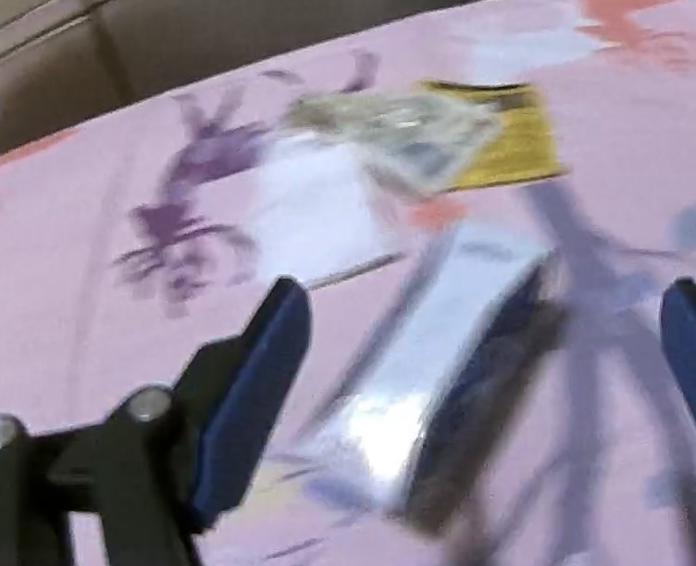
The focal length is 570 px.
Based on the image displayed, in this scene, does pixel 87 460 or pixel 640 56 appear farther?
pixel 640 56

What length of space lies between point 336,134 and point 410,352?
178 millimetres

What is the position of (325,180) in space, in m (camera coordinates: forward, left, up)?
(0.319, 0.013, 0.057)

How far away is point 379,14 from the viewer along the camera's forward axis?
0.71 m

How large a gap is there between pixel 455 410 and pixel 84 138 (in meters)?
0.42

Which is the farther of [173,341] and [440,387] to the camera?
[173,341]

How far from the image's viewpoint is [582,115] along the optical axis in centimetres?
32.7

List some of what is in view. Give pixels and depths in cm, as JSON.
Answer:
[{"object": "silver packet", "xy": [420, 381], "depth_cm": 20.1}]

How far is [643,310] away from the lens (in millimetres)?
241

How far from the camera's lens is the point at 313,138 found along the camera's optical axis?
0.35 metres

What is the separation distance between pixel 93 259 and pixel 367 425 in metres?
0.24

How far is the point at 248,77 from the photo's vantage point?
45.9 centimetres

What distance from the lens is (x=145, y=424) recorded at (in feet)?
0.27

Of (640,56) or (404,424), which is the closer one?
(404,424)

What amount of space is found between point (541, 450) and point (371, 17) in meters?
0.64

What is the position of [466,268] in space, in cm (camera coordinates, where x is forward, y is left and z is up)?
(22.1, -4.6, 0.6)

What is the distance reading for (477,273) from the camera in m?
0.22

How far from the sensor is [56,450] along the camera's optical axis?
0.275 feet
